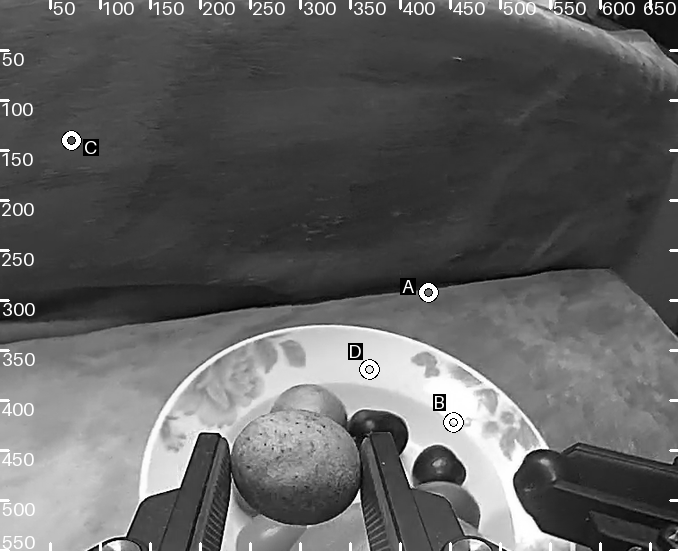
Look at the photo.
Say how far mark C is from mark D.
I'd say 17.1 centimetres.
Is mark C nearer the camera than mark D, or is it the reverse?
Mark C is in front.
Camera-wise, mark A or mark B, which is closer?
Mark B is closer.
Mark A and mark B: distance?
About 12.4 centimetres, straight-line.
